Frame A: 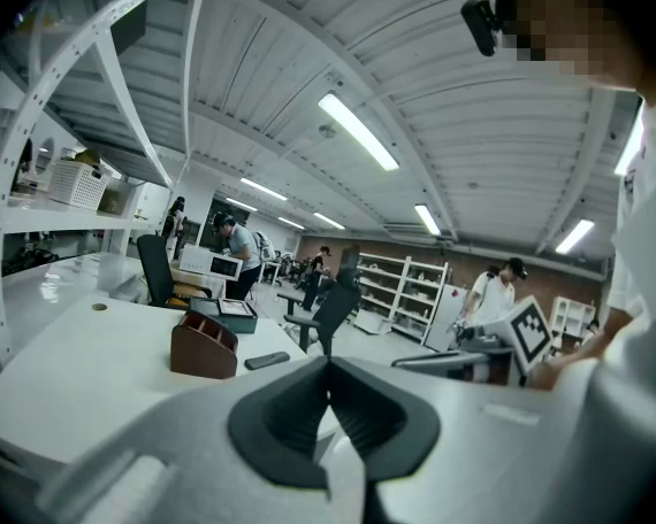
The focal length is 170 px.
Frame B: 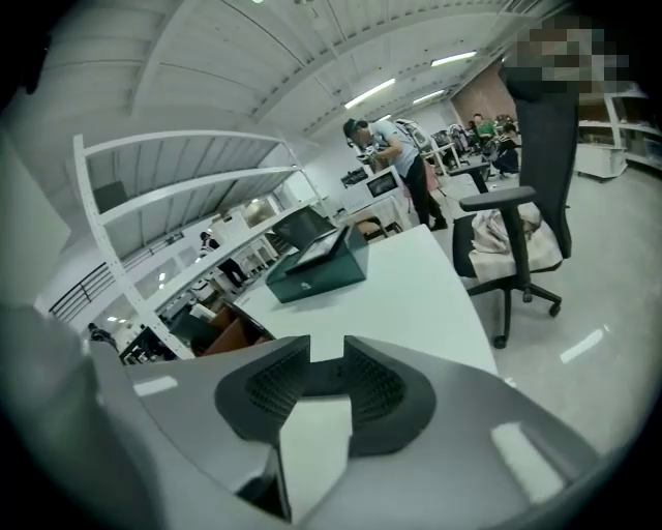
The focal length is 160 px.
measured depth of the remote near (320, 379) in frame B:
0.15m.
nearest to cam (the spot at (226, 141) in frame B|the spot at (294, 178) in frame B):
The spot at (226, 141) in frame B.
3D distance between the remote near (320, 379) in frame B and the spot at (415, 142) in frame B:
1.75m.
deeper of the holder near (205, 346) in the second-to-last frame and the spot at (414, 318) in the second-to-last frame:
The spot at (414, 318) in the second-to-last frame.
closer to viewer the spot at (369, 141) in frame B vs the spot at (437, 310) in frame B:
The spot at (437, 310) in frame B.
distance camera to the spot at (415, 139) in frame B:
1.12m.
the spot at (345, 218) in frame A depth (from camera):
5.25m.
